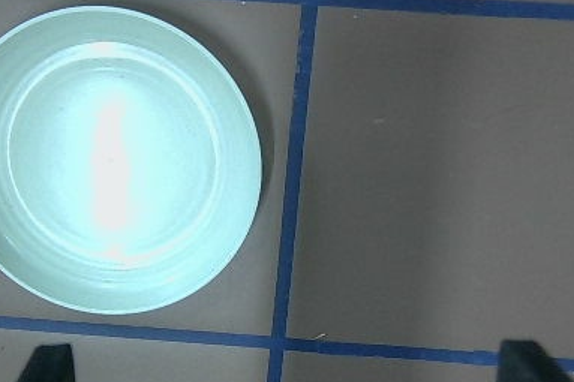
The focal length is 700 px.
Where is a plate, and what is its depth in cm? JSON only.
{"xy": [105, 159], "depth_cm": 45.2}
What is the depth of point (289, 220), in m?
0.467
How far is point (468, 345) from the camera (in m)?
0.487
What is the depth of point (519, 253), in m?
0.466
